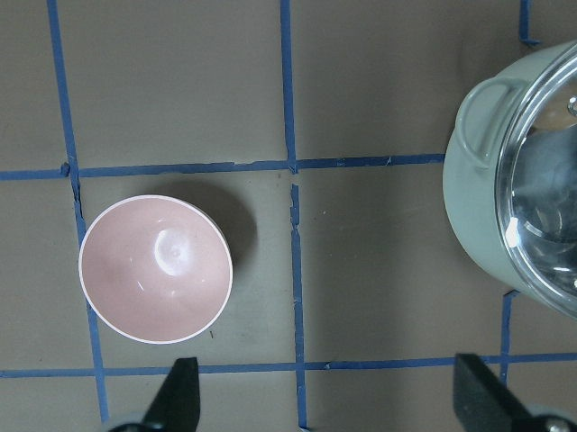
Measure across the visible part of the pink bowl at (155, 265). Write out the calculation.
Actual size ~ 14.7 cm
Edge pixels: (155, 195), (155, 343)
Apparent size = 343 - 195 = 148 px
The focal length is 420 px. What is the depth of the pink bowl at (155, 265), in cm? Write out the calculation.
Depth = focal length * actual size / apparent size = 420 * 14.7 / 148 = 41.7 cm
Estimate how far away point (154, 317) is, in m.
0.440
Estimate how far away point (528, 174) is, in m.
0.406
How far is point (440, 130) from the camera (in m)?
0.443
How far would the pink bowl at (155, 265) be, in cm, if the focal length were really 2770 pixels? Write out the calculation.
Depth = focal length * actual size / apparent size = 2770 * 14.7 / 148 = 275.1 cm
